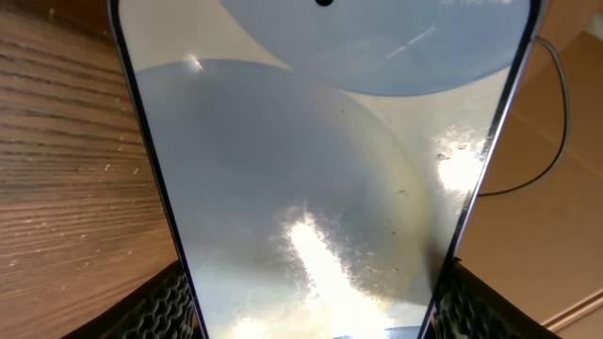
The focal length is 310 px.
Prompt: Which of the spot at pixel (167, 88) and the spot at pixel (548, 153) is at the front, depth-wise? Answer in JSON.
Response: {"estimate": "spot at pixel (167, 88)"}

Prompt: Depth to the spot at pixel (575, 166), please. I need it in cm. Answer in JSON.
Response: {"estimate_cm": 70.3}

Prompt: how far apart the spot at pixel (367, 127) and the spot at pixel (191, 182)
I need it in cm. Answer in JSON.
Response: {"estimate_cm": 4.3}

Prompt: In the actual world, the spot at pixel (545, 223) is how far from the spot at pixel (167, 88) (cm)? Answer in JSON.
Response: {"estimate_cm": 92.0}

